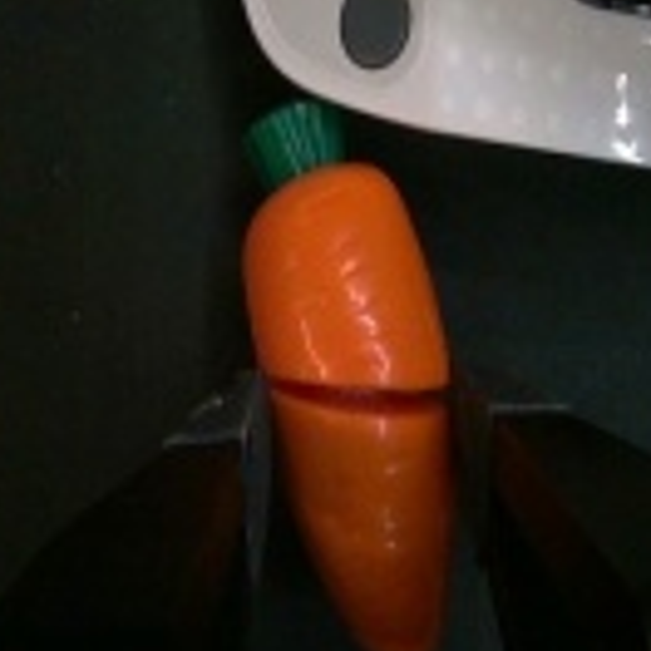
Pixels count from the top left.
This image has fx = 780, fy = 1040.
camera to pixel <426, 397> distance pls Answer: 0.136m, roughly.
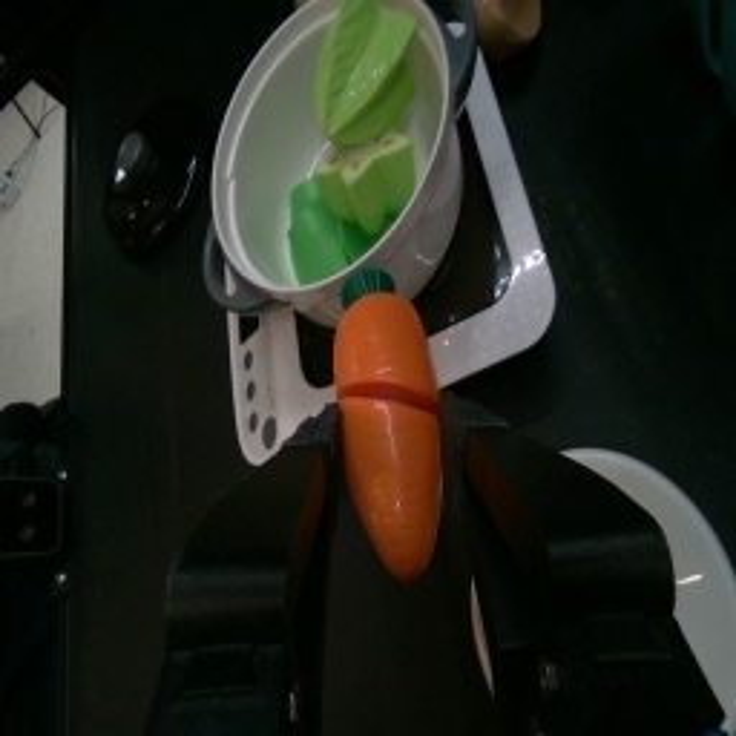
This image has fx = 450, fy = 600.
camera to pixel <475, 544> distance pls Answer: 0.116m, roughly.
